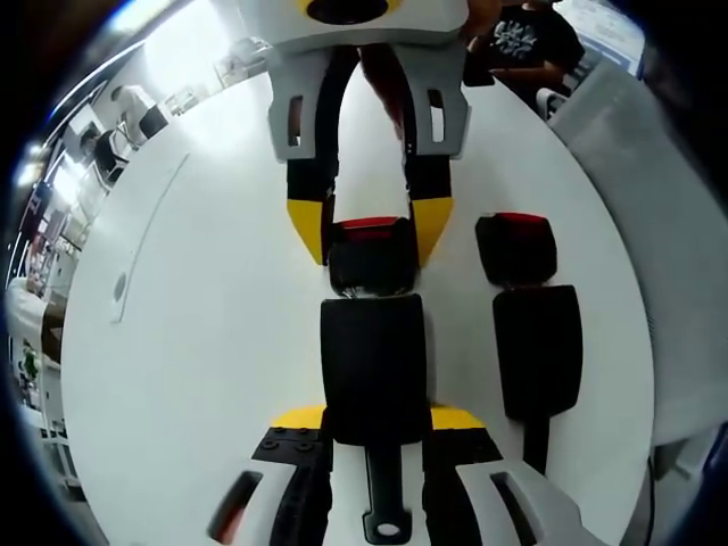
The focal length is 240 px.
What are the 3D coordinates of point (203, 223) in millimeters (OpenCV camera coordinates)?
(-160, -61, 179)

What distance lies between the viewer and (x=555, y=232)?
146mm

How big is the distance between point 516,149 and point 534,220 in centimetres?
12.5

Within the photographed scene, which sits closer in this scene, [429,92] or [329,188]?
[429,92]

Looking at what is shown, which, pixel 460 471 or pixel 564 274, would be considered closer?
pixel 460 471

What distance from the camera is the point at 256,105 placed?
0.27 meters

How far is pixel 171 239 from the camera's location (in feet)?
0.59

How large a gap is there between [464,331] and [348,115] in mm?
247

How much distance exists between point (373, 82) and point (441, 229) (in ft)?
0.32

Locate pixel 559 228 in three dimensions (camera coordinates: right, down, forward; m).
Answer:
(0.150, -0.049, 0.147)

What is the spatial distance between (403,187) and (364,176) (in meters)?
0.03

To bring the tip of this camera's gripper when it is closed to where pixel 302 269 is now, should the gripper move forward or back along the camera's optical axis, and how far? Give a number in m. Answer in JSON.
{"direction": "forward", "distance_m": 0.035}

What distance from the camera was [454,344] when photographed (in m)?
0.13

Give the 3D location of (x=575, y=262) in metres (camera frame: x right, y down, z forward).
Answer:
(0.155, -0.020, 0.136)

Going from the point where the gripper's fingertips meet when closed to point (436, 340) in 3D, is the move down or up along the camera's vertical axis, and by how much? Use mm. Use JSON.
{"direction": "up", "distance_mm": 30}

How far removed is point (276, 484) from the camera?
0.05m

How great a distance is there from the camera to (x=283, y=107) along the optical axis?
0.09 metres

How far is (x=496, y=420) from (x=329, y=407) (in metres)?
0.09

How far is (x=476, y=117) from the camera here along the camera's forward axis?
204 millimetres

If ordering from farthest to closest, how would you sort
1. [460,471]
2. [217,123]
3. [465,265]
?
[217,123] > [465,265] > [460,471]

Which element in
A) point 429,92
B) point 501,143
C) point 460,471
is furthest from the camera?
point 501,143

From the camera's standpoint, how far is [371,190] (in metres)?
0.17

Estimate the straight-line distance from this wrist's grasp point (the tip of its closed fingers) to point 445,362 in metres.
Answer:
0.04

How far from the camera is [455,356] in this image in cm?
12.4

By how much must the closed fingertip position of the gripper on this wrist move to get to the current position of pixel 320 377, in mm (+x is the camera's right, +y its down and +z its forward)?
(-33, -9, 10)

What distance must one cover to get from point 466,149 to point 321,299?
0.18m

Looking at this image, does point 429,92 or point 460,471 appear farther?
point 429,92
